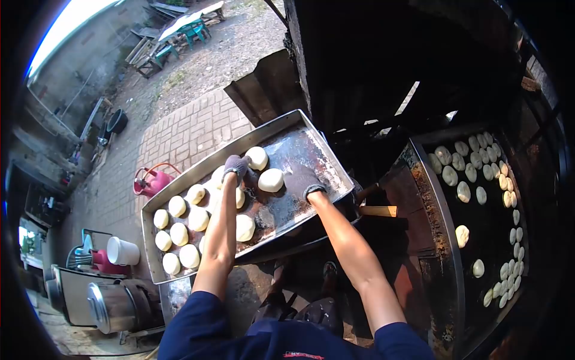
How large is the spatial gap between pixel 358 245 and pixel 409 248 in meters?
0.559

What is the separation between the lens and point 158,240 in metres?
0.601

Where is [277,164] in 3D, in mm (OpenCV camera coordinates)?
(-39, -70, 639)

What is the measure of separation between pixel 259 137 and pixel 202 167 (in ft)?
0.826

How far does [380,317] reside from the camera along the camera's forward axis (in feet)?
0.731

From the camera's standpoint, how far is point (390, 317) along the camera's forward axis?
0.700 feet

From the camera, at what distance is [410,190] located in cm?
60.9

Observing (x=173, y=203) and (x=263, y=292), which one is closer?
(x=173, y=203)

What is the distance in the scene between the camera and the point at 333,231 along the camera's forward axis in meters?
0.375

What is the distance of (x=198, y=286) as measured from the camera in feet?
0.871

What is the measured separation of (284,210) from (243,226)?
137 mm

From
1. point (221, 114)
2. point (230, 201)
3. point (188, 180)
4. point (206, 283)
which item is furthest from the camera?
point (221, 114)

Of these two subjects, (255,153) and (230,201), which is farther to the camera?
(255,153)

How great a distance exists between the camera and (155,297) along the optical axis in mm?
1147

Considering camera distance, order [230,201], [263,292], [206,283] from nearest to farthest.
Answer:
[206,283]
[230,201]
[263,292]

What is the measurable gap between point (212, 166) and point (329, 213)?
49.6 cm

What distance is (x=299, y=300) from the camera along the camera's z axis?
1223mm

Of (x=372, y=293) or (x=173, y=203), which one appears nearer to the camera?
(x=372, y=293)

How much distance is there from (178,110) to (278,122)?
2.380m

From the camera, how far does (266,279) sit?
4.163ft

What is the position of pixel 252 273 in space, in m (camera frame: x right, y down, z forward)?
(-0.281, 0.703, 1.309)

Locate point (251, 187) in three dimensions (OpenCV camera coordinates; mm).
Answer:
(-128, 10, 628)

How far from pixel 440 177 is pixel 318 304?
2.482 feet
